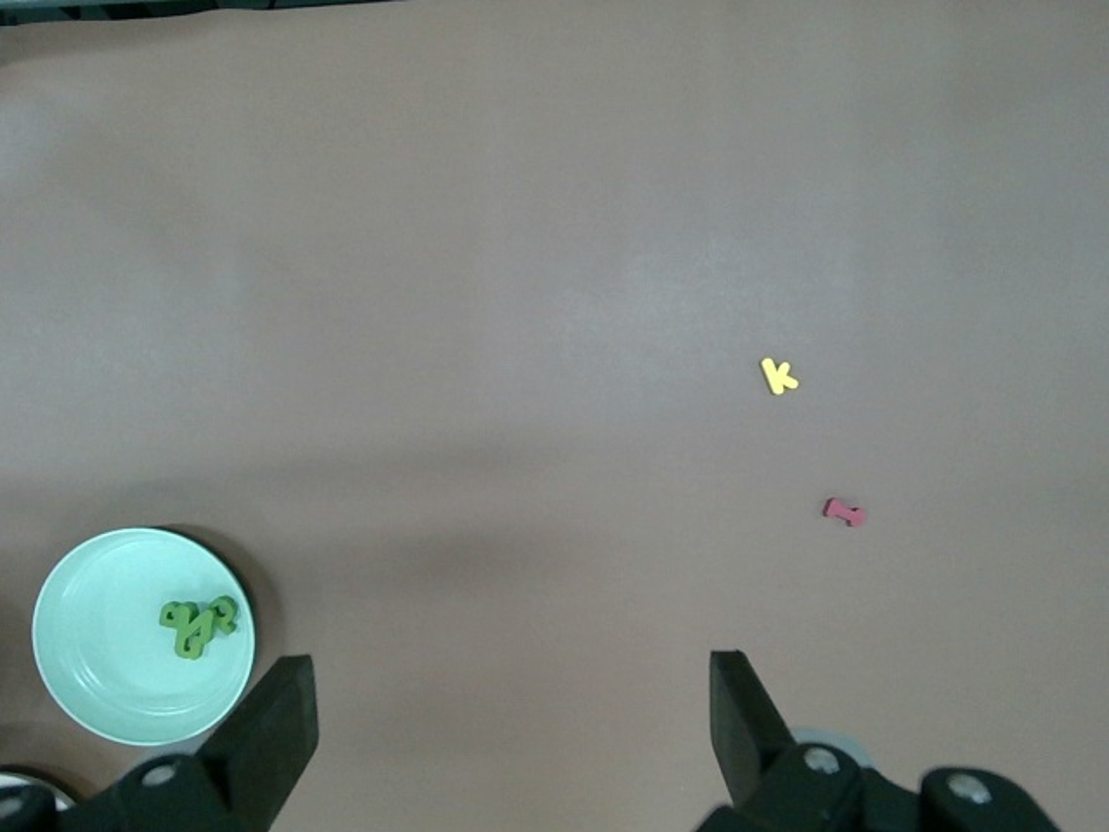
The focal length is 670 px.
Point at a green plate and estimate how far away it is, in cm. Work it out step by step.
Location: (113, 671)
Edges: (143, 529), (143, 744)
Span in the image = 744 - 529 = 215 px
Physical span ≈ 19.6 cm
Distance from the camera = focal length * physical span / span in the image = 670 * 19.6 / 215 = 61.1 cm
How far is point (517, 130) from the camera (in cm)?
58.2
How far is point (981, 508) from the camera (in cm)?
59.8
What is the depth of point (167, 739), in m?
0.600
